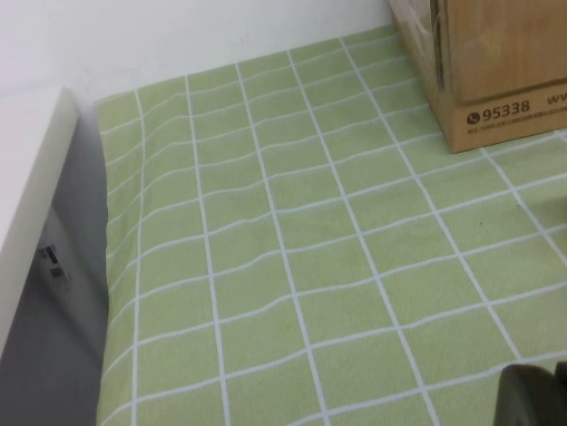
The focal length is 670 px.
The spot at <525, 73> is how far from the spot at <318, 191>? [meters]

0.149

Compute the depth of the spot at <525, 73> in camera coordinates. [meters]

0.422

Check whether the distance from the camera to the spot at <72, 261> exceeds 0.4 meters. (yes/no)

yes

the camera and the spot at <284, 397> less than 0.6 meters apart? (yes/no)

yes

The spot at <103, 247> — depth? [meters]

0.716

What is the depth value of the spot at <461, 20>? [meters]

0.397

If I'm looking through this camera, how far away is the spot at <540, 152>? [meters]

0.442

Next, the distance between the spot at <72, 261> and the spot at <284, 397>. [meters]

0.402

